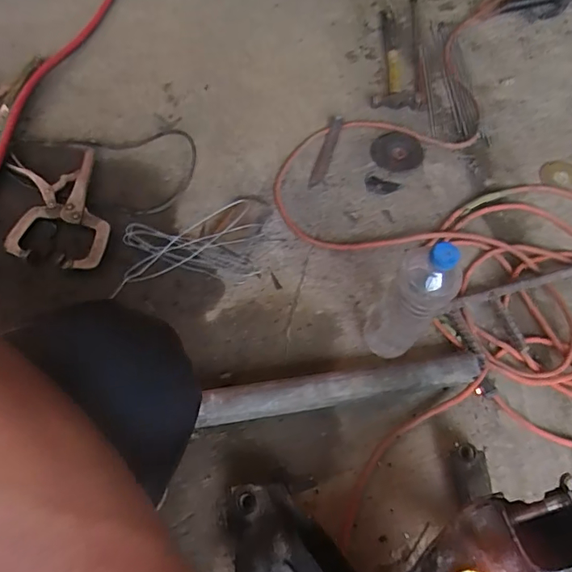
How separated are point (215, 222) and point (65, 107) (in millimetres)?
361

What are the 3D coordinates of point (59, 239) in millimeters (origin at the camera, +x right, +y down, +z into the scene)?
(-366, -75, 771)

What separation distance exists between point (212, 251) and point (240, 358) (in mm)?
185

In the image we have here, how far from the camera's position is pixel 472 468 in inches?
25.49

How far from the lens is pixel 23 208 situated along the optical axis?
0.812 metres

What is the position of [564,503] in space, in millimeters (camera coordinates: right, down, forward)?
(271, 212, 464)

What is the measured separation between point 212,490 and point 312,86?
2.600ft

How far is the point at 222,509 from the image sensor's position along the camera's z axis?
638mm

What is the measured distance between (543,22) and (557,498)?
1.010m

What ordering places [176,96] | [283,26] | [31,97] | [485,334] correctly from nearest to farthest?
[485,334], [31,97], [176,96], [283,26]

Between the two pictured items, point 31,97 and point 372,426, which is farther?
point 31,97

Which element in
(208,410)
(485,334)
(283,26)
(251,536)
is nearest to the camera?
(251,536)

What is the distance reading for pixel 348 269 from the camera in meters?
0.807

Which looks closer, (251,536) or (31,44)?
(251,536)

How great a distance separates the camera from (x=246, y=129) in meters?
0.885

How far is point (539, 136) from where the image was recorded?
35.54 inches

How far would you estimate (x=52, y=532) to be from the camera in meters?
0.211

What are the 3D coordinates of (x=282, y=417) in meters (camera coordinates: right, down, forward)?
(-0.005, 0.193, 0.700)

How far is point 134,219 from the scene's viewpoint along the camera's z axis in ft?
2.651

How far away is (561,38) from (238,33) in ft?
2.205

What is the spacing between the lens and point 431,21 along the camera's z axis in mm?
1083

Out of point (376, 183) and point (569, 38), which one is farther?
point (569, 38)

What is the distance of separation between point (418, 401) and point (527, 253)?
1.051ft
